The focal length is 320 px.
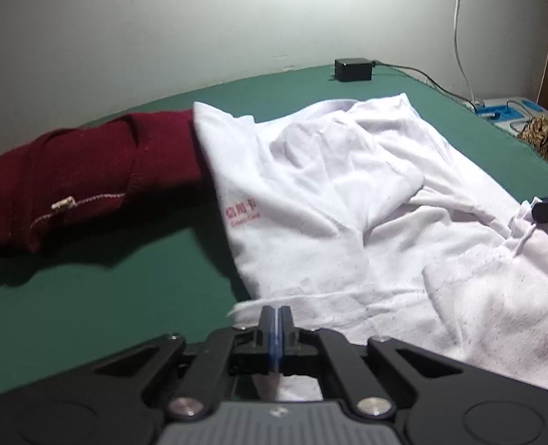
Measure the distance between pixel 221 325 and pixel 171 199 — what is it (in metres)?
0.127

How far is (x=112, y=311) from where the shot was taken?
216 mm

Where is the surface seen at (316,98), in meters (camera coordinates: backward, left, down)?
(-0.493, -0.068, -0.203)

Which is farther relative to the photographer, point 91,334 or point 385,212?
point 385,212

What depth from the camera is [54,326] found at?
204 millimetres

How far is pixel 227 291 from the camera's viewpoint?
0.744 feet

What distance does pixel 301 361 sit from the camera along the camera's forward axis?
0.092 m

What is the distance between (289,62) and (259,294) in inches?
22.63

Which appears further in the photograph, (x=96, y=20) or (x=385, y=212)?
(x=96, y=20)

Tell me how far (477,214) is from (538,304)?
10.9 cm

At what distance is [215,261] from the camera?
0.815 ft

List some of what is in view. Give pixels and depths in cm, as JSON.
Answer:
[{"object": "black adapter", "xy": [353, 70], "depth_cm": 54.0}, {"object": "dark red garment", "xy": [70, 180], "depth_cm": 24.4}, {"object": "green table", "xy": [99, 292], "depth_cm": 22.9}, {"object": "white shirt", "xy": [358, 215], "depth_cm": 24.8}]

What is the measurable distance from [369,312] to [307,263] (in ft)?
0.177

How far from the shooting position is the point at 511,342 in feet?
0.532

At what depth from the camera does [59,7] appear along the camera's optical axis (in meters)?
0.375

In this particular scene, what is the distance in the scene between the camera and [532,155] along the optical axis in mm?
351

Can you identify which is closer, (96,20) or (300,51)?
(96,20)

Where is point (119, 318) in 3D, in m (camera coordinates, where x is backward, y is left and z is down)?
(-0.212, 0.115, 0.070)
